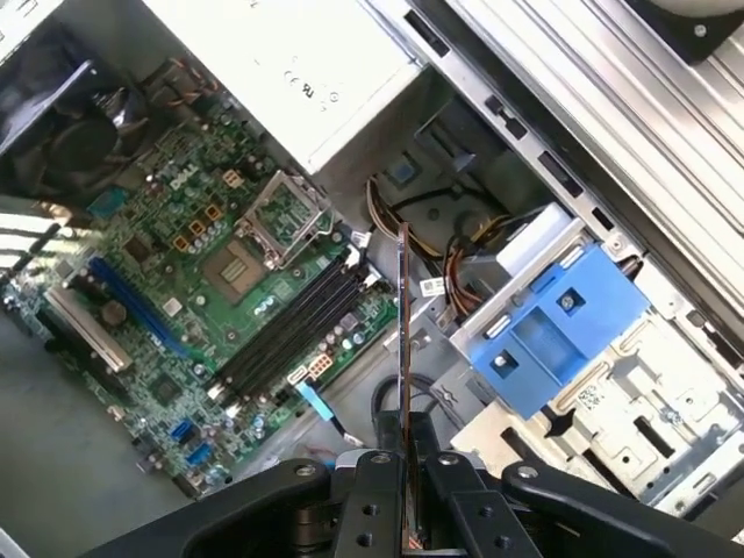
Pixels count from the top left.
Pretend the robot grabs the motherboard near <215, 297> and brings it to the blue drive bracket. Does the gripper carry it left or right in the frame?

Right

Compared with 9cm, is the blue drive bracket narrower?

Yes

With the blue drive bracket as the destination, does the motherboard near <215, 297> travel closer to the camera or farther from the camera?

Closer

